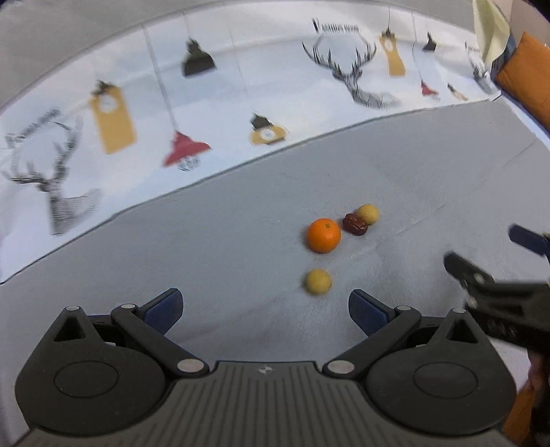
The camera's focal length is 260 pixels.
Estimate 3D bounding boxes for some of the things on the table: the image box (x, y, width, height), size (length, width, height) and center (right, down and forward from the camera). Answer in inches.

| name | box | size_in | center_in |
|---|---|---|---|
| round yellow fruit | [305, 269, 27, 26] | [1.0, 0.9, 0.6] | [1.7, 2.3, 9.8] |

